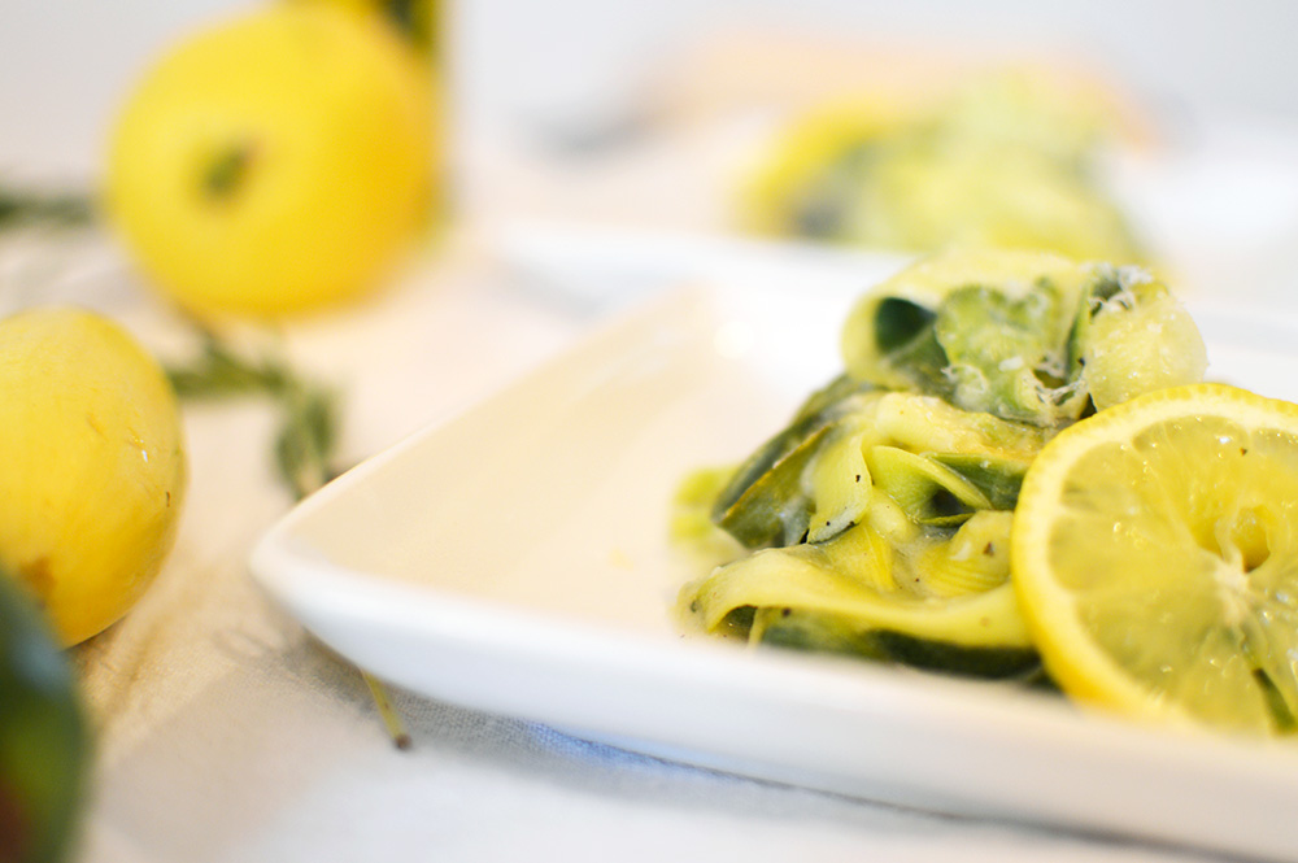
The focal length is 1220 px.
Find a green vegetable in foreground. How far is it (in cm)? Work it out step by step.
Location: (924, 462)
Edges: (741, 637), (1142, 271)
Apparent size = sqrt((1142 - 741)^2 + (637 - 271)^2) = 543 px
True size ≈ 8.6 cm
Depth = focal length * true size / apparent size = 1220 * 8.6 / 543 = 19.3 cm
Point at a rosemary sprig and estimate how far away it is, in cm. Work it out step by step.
Location: (288, 444)
Edges: (207, 331), (409, 744)
Apparent size = sqrt((409 - 207)^2 + (744 - 331)^2) = 460 px
True size ≈ 9.9 cm
Depth = focal length * true size / apparent size = 1220 * 9.9 / 460 = 26.3 cm
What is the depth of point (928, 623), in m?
0.169
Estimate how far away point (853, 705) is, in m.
0.146
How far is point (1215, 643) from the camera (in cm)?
16.3
